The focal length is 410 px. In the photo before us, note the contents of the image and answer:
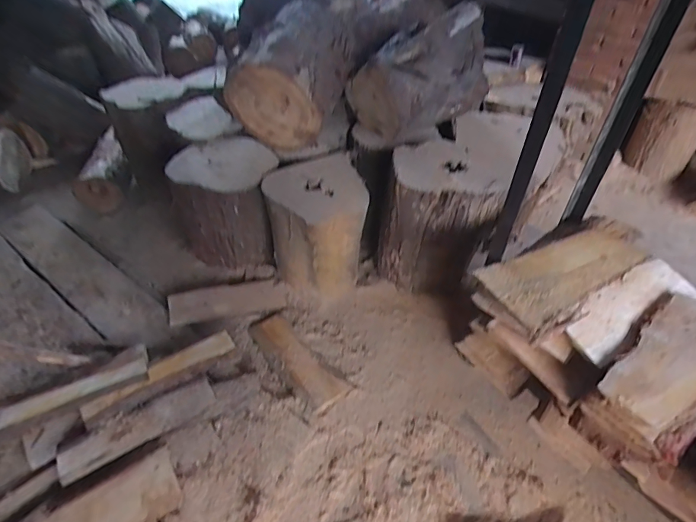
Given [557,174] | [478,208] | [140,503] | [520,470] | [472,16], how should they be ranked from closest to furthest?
[140,503], [520,470], [478,208], [472,16], [557,174]

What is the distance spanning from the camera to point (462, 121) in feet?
6.574

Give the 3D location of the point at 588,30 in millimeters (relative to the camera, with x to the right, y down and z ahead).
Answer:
(1312, -1257, 2215)

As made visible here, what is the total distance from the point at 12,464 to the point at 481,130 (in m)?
2.232

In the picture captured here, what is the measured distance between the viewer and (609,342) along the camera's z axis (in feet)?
3.595

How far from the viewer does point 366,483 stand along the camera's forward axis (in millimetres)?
1250

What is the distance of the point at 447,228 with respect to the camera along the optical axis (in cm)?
154.6

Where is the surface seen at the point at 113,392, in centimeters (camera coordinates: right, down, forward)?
(-76.9, 43.3, 133.2)

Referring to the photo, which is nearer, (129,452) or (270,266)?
(129,452)

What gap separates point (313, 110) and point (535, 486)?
149.1 centimetres

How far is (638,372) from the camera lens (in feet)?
3.233

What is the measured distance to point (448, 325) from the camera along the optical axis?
1686 mm

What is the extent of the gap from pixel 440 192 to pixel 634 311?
677mm

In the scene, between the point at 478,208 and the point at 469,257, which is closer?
the point at 478,208

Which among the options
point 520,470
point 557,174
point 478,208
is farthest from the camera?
point 557,174

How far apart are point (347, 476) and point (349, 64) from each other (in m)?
1.594

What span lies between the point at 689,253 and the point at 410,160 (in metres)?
1.694

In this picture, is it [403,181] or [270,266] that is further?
[270,266]

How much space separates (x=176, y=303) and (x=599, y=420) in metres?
1.491

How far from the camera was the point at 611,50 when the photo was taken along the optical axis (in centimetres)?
229.7

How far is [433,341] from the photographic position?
1637 mm

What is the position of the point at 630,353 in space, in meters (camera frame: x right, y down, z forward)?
(0.720, 0.236, 1.034)

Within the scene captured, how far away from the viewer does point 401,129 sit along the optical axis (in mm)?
1689
